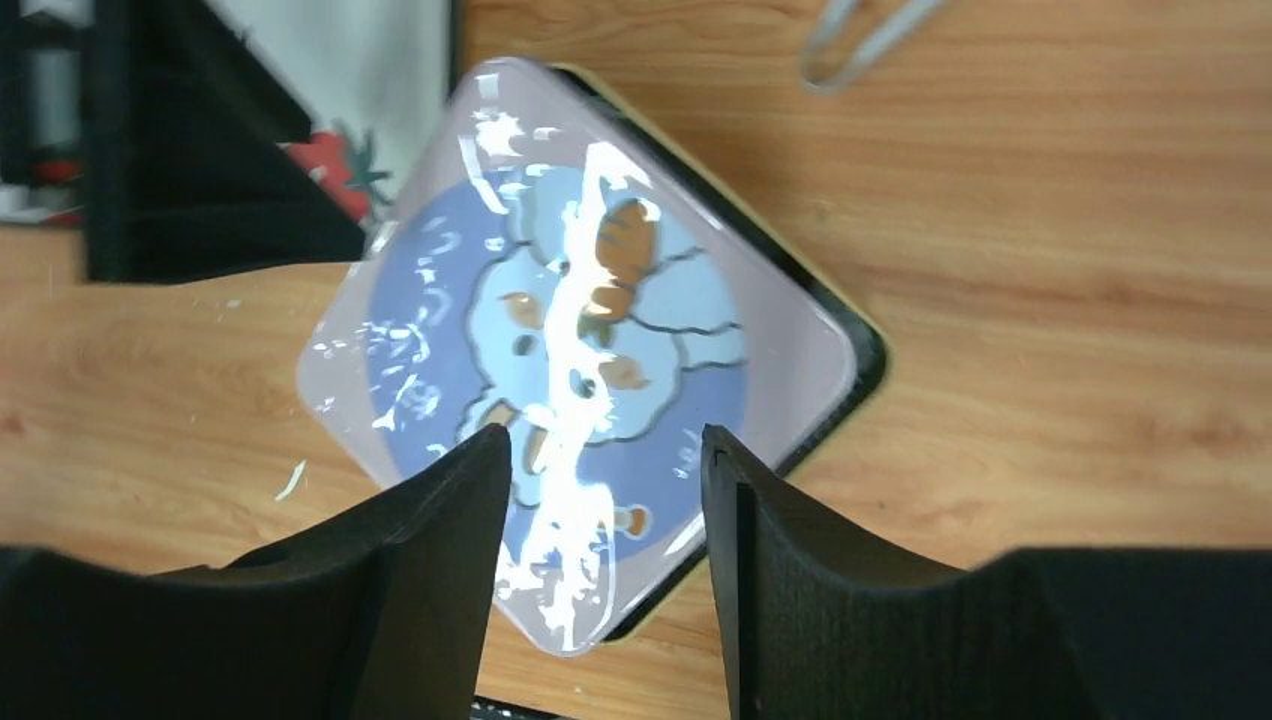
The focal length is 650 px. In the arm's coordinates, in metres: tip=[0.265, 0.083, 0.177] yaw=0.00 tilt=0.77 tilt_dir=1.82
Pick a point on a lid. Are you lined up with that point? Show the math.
Lid: at (572, 303)
Spot straight below the gripper: (676, 375)
Gap right in the picture ≈ -0.041 m
Gap up in the picture ≈ 0.027 m
Picture right, in the arm's axes = (cos(yaw), sin(yaw)) = (cos(0.00), sin(0.00)) = (1.000, 0.000)
Picture up, in the arm's axes = (-sin(yaw), cos(yaw)) = (0.000, 1.000)
Move = gap right × picture right + gap up × picture up = -0.041 × (1.000, 0.000) + 0.027 × (0.000, 1.000) = (-0.041, 0.027) m
New position = tip + move = (0.265, 0.083) + (-0.041, 0.027) = (0.224, 0.110) m
Length of the move = √((-0.041)² + 0.027²) = 0.049 m
Lined up (within 0.02 m)? 0.049 ≥ 0.02, so no
